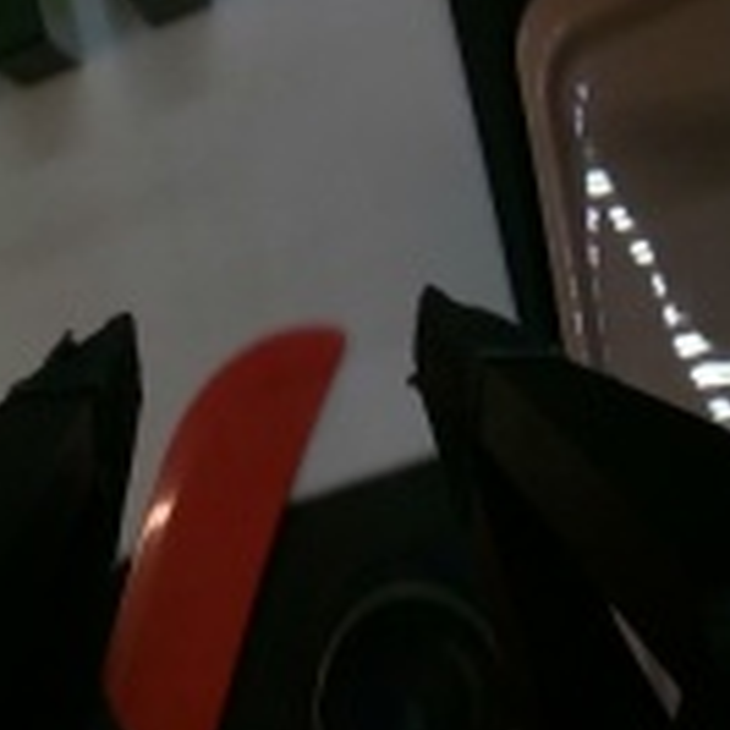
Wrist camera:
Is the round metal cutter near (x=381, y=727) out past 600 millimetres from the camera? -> No
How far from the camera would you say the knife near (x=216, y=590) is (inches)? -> 10.6 inches
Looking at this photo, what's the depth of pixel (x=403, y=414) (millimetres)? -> 267 millimetres
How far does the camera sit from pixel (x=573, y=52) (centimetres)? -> 25.8 centimetres
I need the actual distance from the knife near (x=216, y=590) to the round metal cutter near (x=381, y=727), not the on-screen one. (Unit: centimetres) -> 6.0 centimetres
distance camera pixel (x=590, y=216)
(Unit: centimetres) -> 26.5 centimetres
